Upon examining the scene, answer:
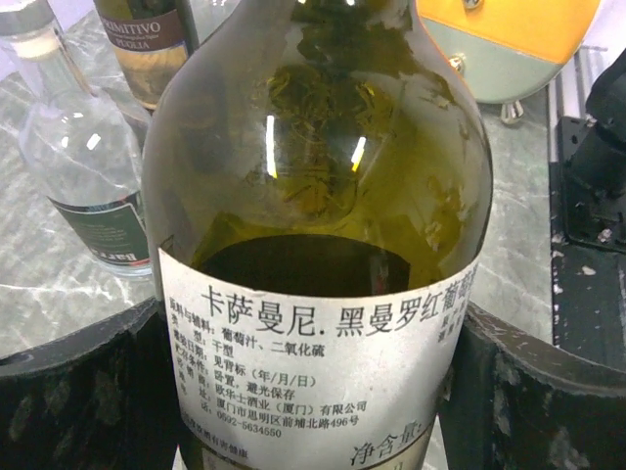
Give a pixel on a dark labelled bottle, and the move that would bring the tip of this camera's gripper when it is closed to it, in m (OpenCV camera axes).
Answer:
(145, 39), offset (-0.137, -0.177, 0.200)

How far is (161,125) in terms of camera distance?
0.081 meters

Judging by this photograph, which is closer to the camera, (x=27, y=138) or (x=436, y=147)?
(x=436, y=147)

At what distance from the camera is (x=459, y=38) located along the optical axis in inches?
18.52

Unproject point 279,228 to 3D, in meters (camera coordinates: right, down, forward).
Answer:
(-0.005, -0.001, 0.070)

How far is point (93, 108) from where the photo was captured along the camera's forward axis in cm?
29.2

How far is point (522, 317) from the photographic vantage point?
368 mm

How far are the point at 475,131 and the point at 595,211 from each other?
1.406 ft

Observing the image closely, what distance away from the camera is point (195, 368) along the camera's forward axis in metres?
0.086

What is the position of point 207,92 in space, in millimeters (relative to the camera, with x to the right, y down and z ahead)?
(-18, -25, 76)

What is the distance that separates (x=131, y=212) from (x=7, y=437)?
27.9 cm

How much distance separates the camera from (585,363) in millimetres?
77

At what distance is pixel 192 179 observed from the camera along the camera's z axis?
75 mm

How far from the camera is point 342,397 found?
0.079m

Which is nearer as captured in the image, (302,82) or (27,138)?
(302,82)

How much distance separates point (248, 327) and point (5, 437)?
0.037 meters

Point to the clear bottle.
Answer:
(86, 166)

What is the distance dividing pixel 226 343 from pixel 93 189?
26.3 cm

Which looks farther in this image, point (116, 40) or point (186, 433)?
point (116, 40)
